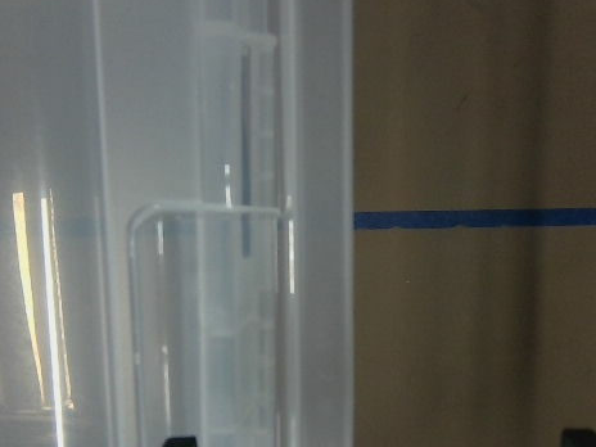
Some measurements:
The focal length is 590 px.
<question>does the camera sit more than 30 inches from the spot at (402, 152)</question>
<answer>no</answer>
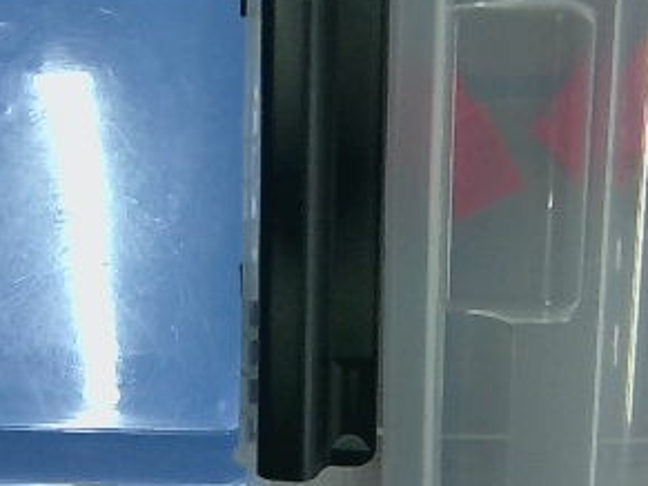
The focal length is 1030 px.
<question>does the camera sit more than 40 inches from the spot at (145, 137)</question>
<answer>no</answer>
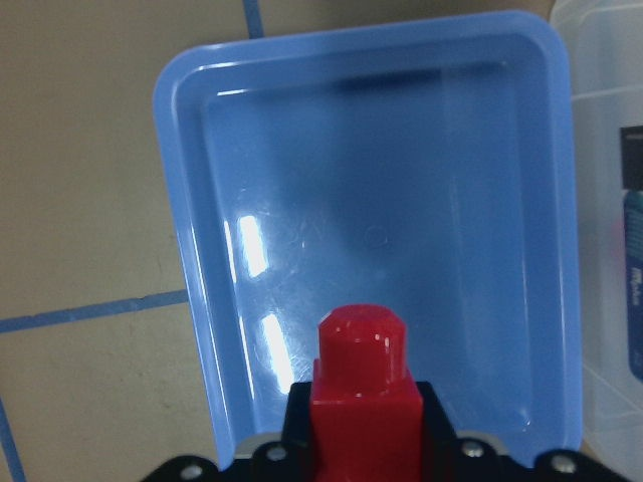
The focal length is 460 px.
<question>does the camera sit more than 20 inches from the spot at (229, 77)</question>
<answer>no</answer>
